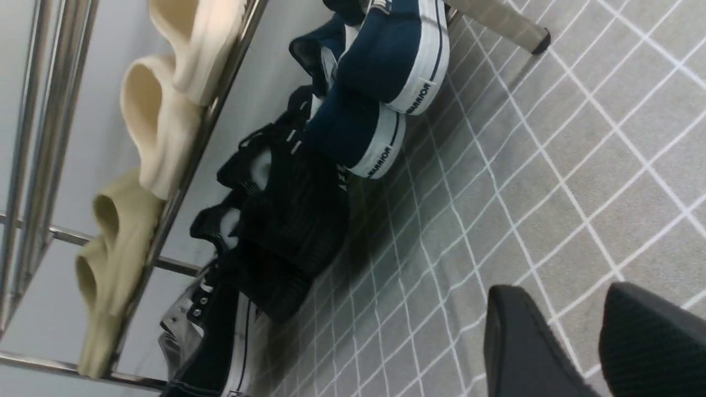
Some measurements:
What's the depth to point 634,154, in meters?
0.30
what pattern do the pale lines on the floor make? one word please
grid
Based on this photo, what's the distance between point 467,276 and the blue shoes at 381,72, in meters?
0.18
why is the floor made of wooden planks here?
it isn't, it's grey tiles
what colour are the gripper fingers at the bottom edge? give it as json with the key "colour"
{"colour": "black"}
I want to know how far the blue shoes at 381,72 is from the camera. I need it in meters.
0.37
